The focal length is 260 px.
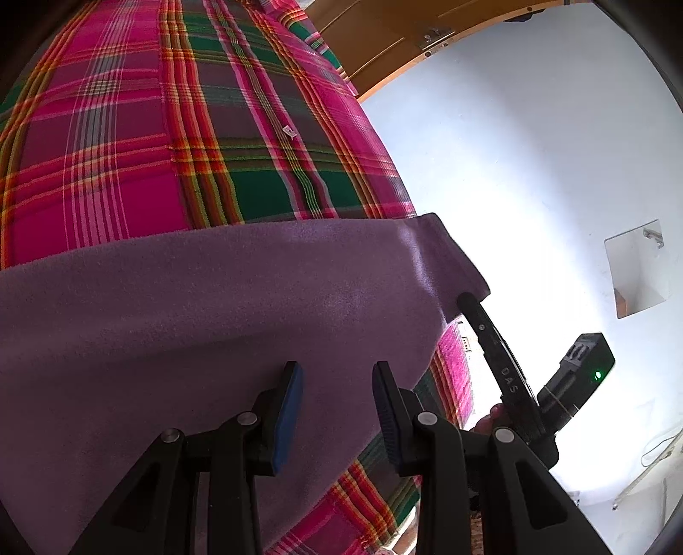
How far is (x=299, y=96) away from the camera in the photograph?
0.20 meters

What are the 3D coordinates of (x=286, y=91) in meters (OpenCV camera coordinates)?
(-0.050, -0.200, 0.190)

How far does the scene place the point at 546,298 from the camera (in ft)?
3.26

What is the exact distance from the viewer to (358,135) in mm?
251

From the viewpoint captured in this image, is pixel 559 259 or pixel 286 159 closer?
pixel 286 159

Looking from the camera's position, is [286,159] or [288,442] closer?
[288,442]

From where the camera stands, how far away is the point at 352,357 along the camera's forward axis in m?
0.15

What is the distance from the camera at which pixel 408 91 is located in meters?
0.99

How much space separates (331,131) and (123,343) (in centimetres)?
24.3

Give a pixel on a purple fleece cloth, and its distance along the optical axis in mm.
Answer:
(214, 320), 99 mm

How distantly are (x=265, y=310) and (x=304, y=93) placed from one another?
0.777 ft

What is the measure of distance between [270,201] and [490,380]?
1.49 meters

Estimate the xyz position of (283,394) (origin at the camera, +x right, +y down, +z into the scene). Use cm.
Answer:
(-2.1, 3.5, 9.2)

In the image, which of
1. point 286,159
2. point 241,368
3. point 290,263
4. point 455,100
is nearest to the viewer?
point 241,368

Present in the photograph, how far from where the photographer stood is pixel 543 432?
0.427 ft

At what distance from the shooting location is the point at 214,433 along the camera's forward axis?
0.07m

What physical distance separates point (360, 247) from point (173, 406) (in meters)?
0.15

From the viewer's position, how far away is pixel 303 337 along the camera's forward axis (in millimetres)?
130
